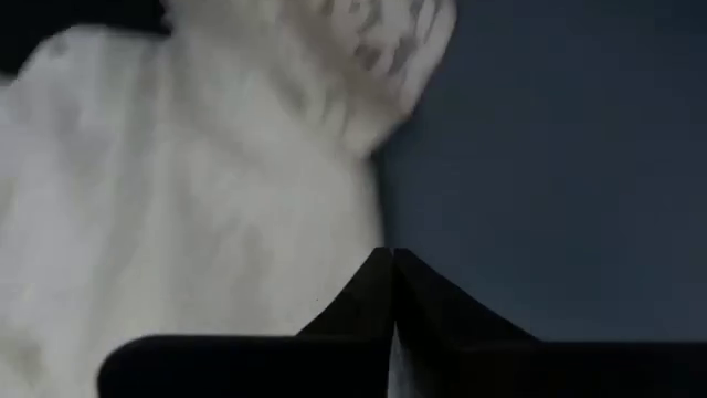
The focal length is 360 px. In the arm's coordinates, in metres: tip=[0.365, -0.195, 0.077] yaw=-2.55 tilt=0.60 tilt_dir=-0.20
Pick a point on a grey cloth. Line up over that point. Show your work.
Grey cloth: at (544, 160)
Spot straight below the gripper: (443, 245)
Error right in the image: about 0.046 m
Error up in the image: about 0.039 m
Image right, in the arm's axes = (cos(yaw), sin(yaw)) = (cos(-2.55), sin(-2.55)) = (-0.830, -0.558)
Image up, in the arm's axes = (-sin(yaw), cos(yaw)) = (0.558, -0.830)
Move = error right * image right + error up * image up = 0.046 * (-0.830, -0.558) + 0.039 * (0.558, -0.830) = (-0.016, -0.058) m
Goal = tip + move = (0.365, -0.195) + (-0.016, -0.058) = (0.349, -0.253) m
Distance to move = sqrt((-0.016)^2 + (-0.058)^2) = 0.060 m
Lined up before moving (within 0.02 m)? 0.060 >= 0.02, so no
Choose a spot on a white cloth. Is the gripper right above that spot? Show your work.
White cloth: at (190, 220)
Spot straight below the gripper: (443, 245)
Error right in the image: about -0.169 m
Error up in the image: about 0.011 m
Image right, in the arm's axes = (cos(yaw), sin(yaw)) = (cos(-2.55), sin(-2.55)) = (-0.830, -0.558)
Image up, in the arm's axes = (-sin(yaw), cos(yaw)) = (0.558, -0.830)
Move = error right * image right + error up * image up = -0.169 * (-0.830, -0.558) + 0.011 * (0.558, -0.830) = (0.146, 0.085) m
Goal = tip + move = (0.365, -0.195) + (0.146, 0.085) = (0.511, -0.110) m
Distance to move = sqrt(0.146^2 + 0.085^2) = 0.169 m
Lined up (within 0.02 m)? 0.169 >= 0.02, so no
